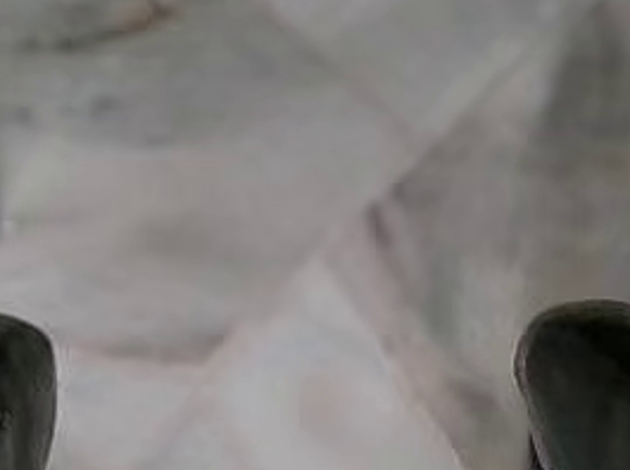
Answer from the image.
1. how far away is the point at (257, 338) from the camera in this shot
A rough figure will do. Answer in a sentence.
The distance between the lens and the point at (257, 338) is 65 centimeters.
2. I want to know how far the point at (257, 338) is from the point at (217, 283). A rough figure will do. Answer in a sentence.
The 3D distance between the point at (257, 338) and the point at (217, 283) comes to 5 centimeters.
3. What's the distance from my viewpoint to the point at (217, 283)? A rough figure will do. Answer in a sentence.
The distance from the camera to the point at (217, 283) is 66 centimeters.
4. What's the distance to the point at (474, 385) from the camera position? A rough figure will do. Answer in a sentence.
The distance between the lens and the point at (474, 385) is 65 centimeters.
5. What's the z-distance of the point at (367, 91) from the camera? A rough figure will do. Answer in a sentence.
Measured from the camera, the point at (367, 91) is 67 centimeters away.
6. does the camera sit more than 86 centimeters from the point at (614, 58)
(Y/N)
N
